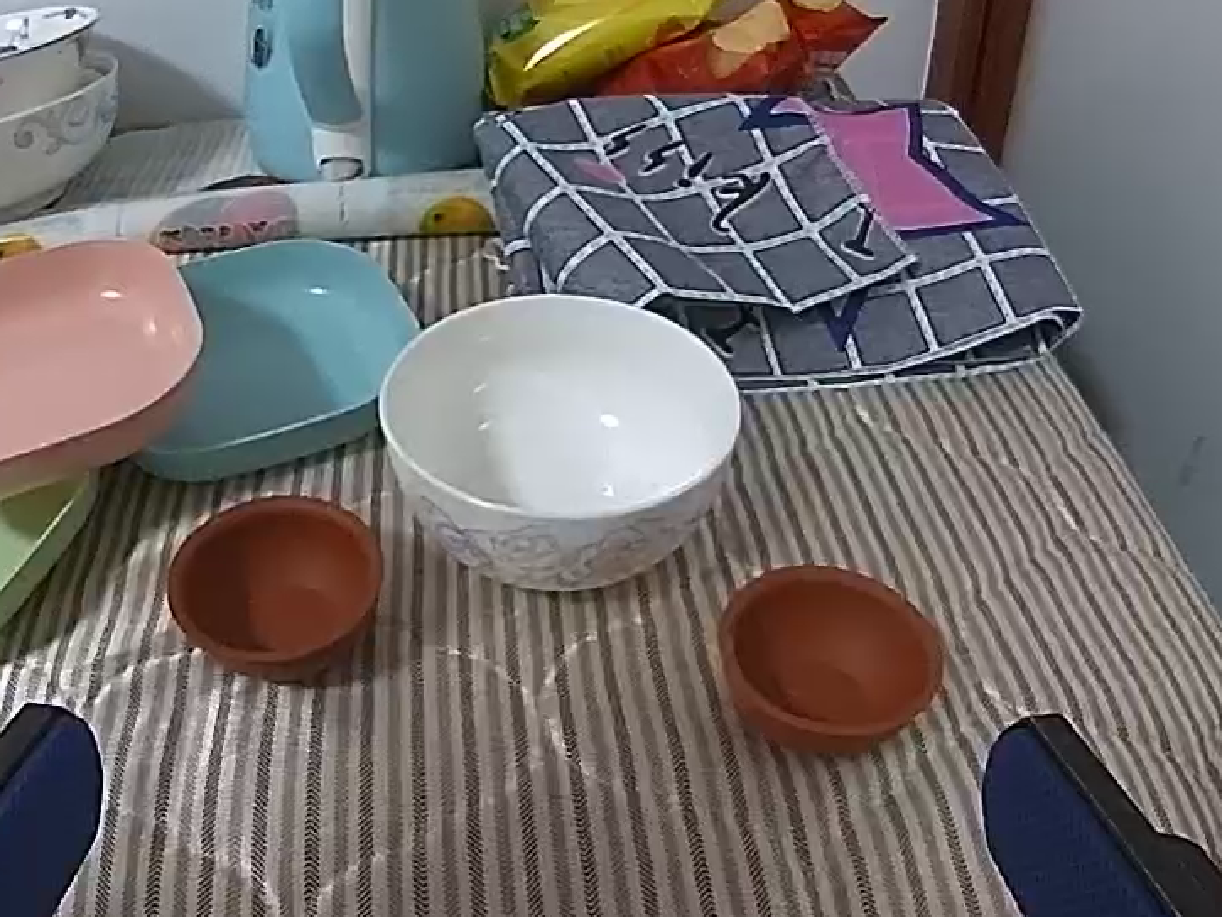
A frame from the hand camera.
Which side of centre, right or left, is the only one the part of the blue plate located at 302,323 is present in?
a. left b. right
a. left
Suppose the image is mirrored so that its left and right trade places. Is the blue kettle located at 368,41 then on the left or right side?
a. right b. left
a. right
